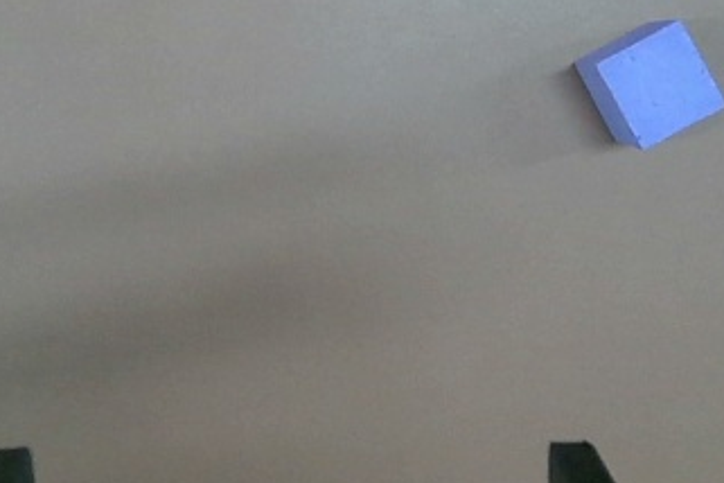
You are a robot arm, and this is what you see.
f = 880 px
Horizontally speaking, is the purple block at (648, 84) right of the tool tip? Yes.
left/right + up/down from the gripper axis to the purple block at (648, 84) Right by 19.5 cm; up by 5.0 cm.
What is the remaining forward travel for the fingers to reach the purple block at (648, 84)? Approx. 37.5 cm.
